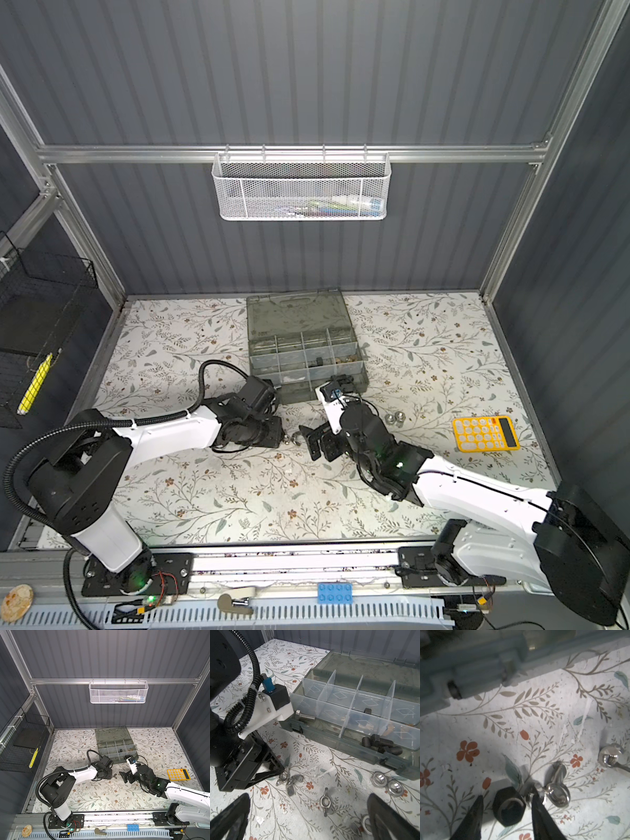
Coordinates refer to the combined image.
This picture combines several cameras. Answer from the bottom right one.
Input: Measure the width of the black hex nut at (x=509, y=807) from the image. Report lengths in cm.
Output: Close to 2.5 cm.
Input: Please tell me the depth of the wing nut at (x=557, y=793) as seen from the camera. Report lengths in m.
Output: Close to 0.103 m.
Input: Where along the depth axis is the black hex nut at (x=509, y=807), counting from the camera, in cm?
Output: Estimated at 9.2 cm.
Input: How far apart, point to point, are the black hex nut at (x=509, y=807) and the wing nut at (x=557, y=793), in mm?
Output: Best guess: 44 mm.
